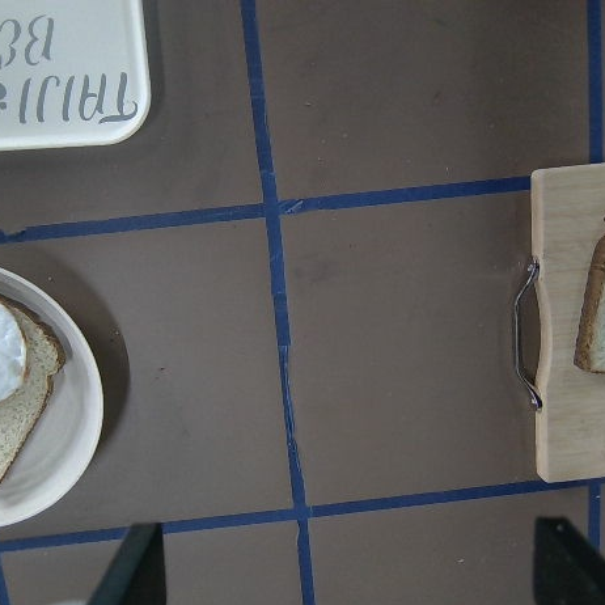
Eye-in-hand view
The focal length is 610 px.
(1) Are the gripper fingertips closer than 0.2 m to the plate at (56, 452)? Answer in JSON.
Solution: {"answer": false}
